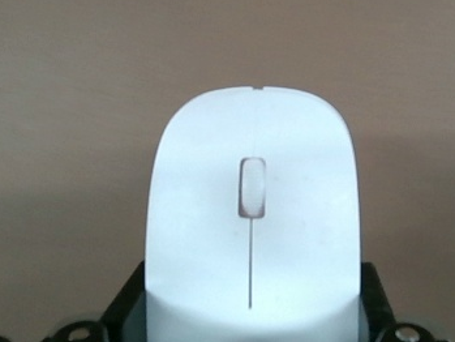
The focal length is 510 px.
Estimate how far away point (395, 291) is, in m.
0.261
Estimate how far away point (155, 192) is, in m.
0.130
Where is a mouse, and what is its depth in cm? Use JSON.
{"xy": [253, 225], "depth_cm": 12.7}
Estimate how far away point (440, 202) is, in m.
0.262
